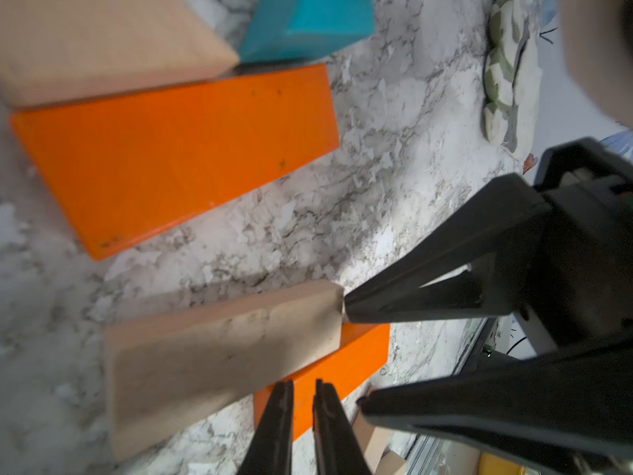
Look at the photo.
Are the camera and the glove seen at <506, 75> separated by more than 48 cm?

no

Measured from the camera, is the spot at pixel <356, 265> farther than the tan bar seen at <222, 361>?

yes

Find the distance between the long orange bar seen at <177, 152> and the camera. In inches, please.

about 2.5 in

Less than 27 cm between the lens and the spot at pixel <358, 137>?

yes

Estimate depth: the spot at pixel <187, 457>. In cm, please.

about 9.1 cm

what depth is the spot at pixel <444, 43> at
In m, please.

about 0.198 m

